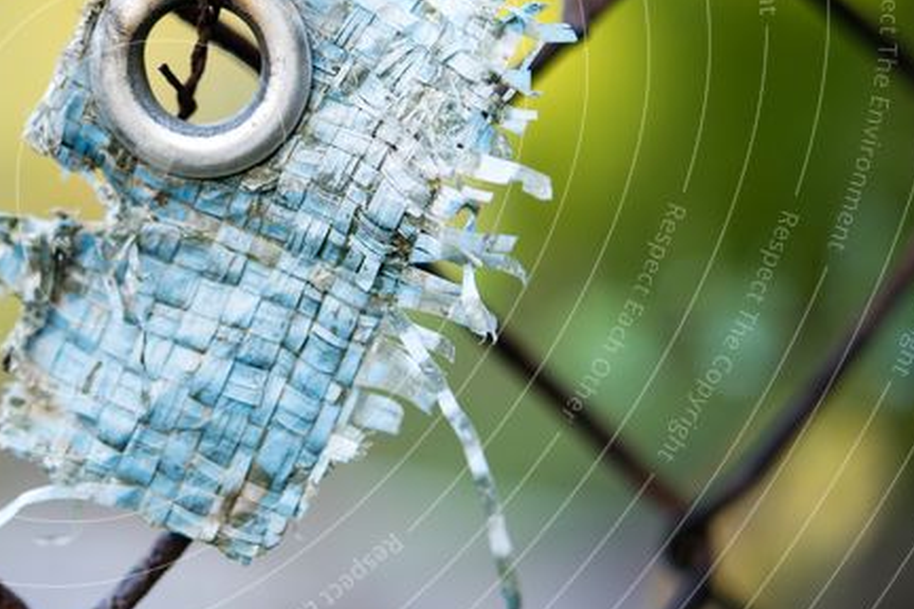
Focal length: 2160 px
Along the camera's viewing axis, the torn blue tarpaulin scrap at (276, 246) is 0.207 meters out.
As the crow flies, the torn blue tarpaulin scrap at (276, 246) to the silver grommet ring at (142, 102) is 0.020 meters.
